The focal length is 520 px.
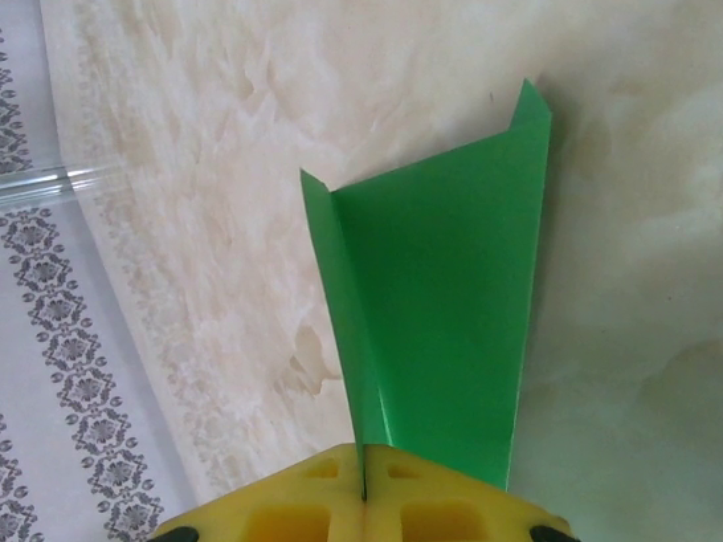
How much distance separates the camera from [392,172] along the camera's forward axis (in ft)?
0.412

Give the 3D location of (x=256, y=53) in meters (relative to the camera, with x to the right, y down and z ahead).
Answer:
(-0.036, -0.074, 0.177)

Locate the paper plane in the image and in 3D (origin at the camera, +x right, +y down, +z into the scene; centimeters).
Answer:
(449, 310), at (2.1, 0.9, 12.4)

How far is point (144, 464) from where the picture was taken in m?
0.680

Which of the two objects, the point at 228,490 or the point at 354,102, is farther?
the point at 228,490

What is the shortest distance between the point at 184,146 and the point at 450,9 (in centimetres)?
19.6

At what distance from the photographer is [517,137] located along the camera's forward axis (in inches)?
3.83

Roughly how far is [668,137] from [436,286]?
0.059 metres

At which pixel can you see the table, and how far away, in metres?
(677, 149), 0.079 metres

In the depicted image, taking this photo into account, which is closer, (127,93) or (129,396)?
(127,93)

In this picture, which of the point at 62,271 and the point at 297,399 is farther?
the point at 62,271

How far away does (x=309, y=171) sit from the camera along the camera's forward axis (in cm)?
17.1

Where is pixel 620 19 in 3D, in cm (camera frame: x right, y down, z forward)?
(4.0, -3.9, 8.0)

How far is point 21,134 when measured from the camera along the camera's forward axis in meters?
0.654

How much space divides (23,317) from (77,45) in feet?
1.410

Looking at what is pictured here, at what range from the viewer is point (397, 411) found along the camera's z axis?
0.147 metres

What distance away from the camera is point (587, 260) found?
9.7 centimetres

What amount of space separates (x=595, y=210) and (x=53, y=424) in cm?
74.2

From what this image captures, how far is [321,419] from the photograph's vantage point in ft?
0.749
